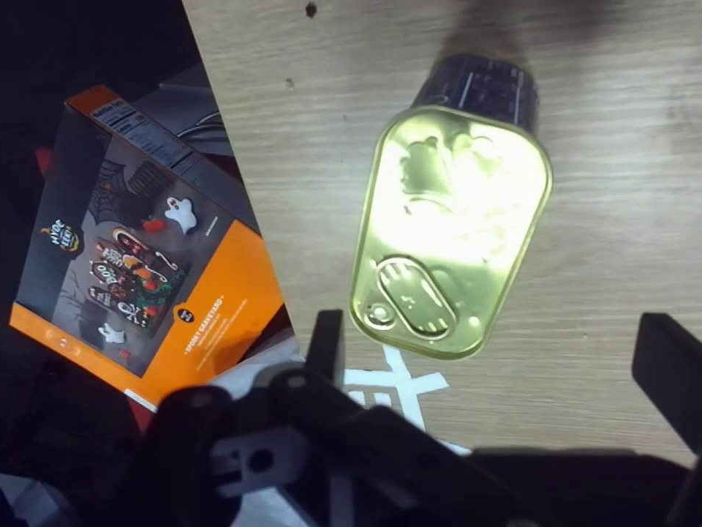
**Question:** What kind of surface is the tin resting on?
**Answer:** It is on a light surface with a wood-grain look.

**Question:** Which has more distance from the camera: the point at [167, 257] or the spot at pixel [543, 372]?
**Answer:** The point at [167, 257].

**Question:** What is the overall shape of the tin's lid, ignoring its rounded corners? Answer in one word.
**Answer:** Rectangular

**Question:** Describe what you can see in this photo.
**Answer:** A shiny, gold-looking tin with a pull tab sits on a pale wood-grain surface, with a dark blue item at its far end. To the left, a black and orange Halloween-themed box with ghosts on it lies in a darker area with other items. Dark gripper parts show along the bottom and right of the view.

